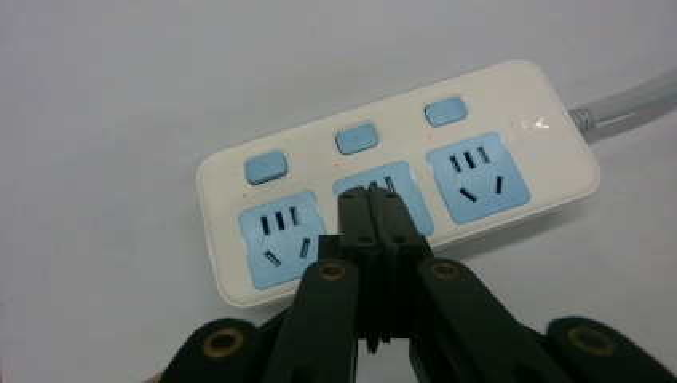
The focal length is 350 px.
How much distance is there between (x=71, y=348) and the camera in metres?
0.164

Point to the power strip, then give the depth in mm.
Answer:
(486, 134), 150 mm

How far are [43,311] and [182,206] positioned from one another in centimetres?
8.3

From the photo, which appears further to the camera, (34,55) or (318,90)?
(34,55)

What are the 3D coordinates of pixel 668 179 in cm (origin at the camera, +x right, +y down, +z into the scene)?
(16.3, -0.6, 17.0)

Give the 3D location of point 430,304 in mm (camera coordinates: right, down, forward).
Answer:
(18, 21, 66)

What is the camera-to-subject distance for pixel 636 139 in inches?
6.96

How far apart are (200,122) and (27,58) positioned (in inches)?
5.12

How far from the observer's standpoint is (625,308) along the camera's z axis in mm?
154

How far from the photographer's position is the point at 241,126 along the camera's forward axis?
0.637 ft

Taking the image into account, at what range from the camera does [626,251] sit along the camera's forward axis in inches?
6.34

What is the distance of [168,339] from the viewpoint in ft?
0.533

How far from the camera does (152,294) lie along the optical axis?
16.9cm

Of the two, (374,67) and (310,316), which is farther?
(374,67)

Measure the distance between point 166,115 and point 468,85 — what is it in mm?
165

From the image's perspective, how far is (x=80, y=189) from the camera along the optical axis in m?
0.190

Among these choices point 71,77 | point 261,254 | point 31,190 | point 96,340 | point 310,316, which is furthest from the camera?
point 71,77

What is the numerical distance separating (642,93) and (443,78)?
94 millimetres
